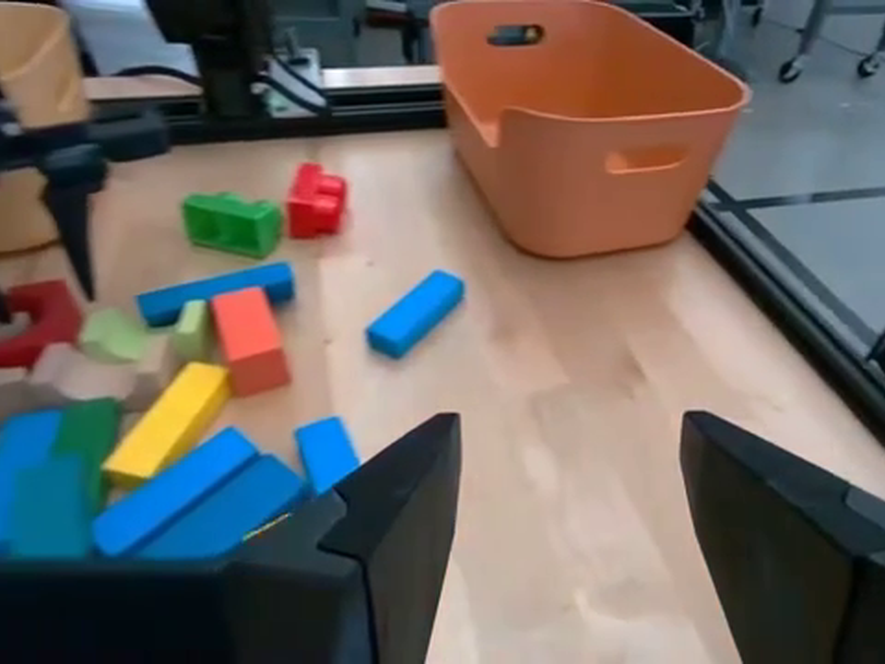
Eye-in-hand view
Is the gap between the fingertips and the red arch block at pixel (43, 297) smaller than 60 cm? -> yes
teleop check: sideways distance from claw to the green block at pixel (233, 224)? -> left: 21 cm
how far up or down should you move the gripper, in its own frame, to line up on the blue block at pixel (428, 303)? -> down: 6 cm
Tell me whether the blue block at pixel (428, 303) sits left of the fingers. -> yes
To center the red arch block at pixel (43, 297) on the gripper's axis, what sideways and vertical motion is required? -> left: 29 cm, down: 5 cm
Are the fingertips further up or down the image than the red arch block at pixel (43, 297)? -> down
